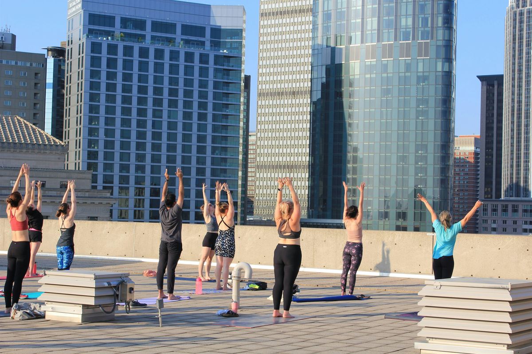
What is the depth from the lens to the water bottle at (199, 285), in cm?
1324.2
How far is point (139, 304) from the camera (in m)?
11.117
